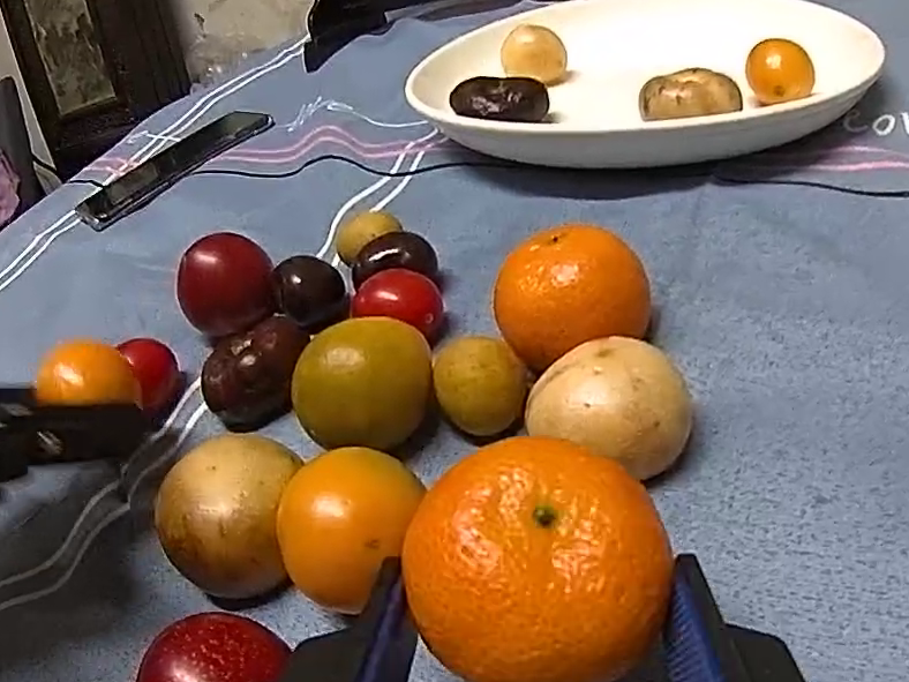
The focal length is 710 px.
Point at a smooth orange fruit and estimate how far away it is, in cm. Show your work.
Position in the image: (569, 285)
Edge pixels: (494, 316), (643, 267)
Apparent size = √((643 − 494)² + (316 − 267)²) = 157 px
Physical size ≈ 4.4 cm
Distance from the camera = focal length × physical size / apparent size = 710 × 4.4 / 157 = 19.9 cm
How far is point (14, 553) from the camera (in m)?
0.20
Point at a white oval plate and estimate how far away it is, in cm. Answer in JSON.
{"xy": [621, 40], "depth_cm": 41.9}
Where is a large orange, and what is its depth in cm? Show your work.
Position in the image: (538, 551)
Edge pixels: (413, 618), (661, 521)
Apparent size = √((661 − 413)² + (618 − 521)²) = 266 px
Physical size ≈ 4.2 cm
Distance from the camera = focal length × physical size / apparent size = 710 × 4.2 / 266 = 11.2 cm
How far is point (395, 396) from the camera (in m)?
0.18
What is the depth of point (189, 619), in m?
0.13
